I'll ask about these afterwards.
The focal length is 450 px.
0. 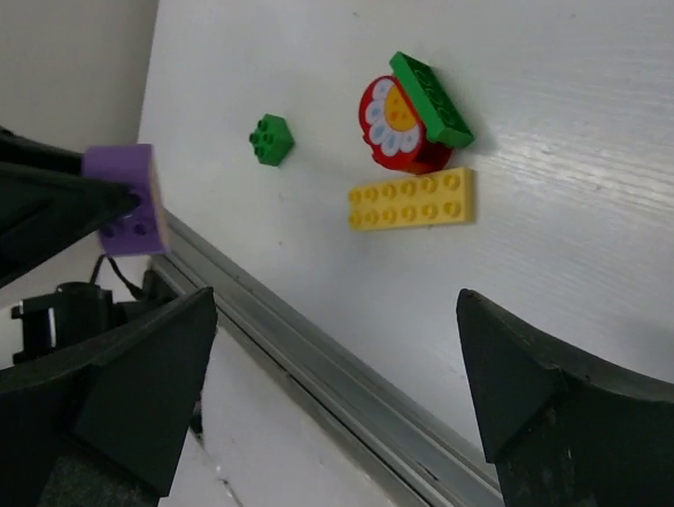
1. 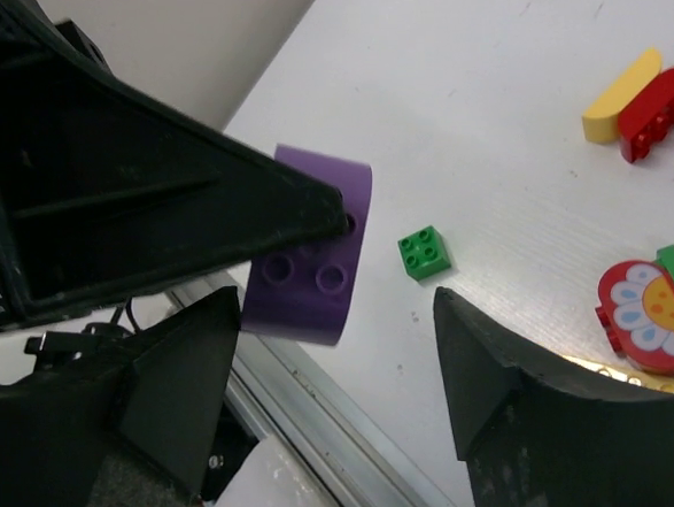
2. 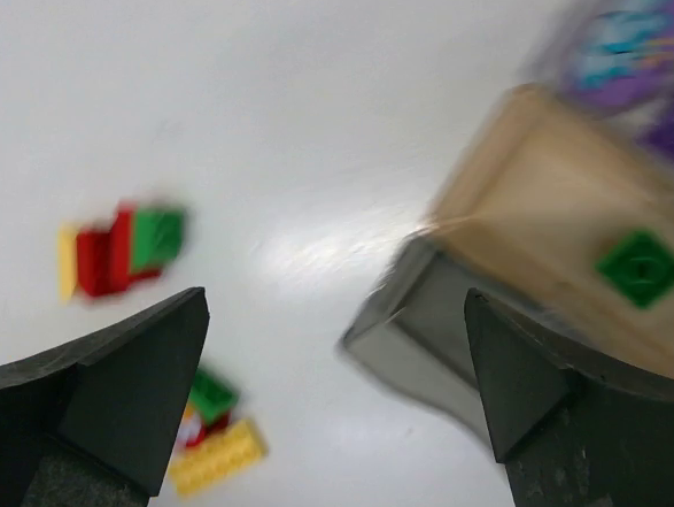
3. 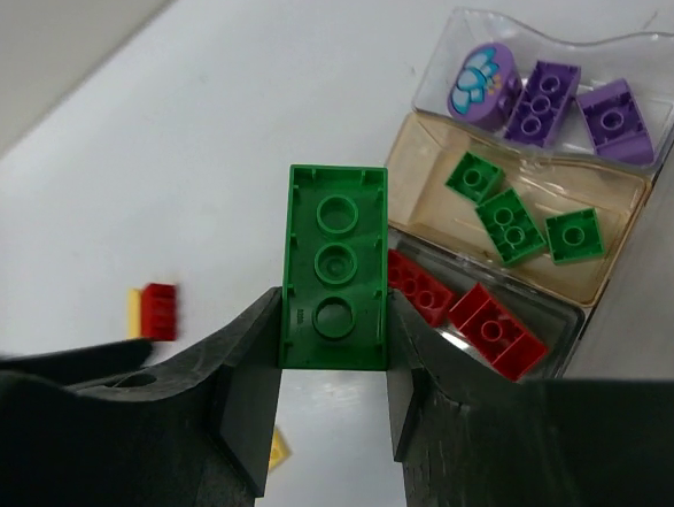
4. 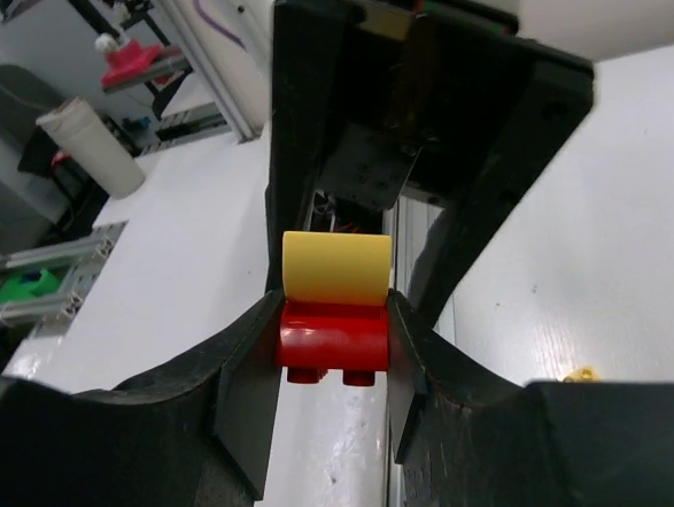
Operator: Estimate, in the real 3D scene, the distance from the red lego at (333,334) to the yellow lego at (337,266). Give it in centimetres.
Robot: 2.0 cm
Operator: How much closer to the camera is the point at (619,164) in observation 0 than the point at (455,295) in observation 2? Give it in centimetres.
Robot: 7.3 cm
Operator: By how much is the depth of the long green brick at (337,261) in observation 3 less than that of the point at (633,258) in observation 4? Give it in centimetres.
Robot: 29.5 cm
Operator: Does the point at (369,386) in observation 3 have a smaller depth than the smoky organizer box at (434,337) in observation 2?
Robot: no
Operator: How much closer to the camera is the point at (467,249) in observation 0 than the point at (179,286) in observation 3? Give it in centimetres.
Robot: 24.5 cm
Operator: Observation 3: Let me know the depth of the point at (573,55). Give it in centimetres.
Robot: 29.5 cm
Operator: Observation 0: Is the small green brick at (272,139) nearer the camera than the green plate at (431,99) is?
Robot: no
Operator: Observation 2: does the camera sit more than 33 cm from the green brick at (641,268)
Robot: no
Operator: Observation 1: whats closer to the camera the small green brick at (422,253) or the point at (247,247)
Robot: the point at (247,247)
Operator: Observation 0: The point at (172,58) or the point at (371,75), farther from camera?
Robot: the point at (172,58)
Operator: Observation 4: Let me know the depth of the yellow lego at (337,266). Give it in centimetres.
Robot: 13.2 cm
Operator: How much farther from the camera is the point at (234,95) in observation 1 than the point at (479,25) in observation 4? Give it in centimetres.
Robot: 51.9 cm
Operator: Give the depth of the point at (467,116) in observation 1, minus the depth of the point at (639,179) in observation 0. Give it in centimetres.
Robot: 19.8 cm
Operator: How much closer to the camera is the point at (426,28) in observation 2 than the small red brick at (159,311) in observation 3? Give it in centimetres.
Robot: 22.1 cm
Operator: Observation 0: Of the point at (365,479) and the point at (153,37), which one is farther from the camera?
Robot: the point at (153,37)
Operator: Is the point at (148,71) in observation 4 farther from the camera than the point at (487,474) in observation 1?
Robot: yes
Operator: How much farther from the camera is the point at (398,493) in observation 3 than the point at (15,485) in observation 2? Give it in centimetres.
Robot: 28.1 cm
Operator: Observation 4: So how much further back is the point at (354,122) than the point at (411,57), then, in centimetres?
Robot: 2.9 cm
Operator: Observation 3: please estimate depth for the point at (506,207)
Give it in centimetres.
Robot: 31.7 cm
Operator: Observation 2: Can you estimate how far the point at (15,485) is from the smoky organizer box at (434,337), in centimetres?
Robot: 24.1 cm
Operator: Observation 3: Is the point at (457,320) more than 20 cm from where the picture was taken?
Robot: yes
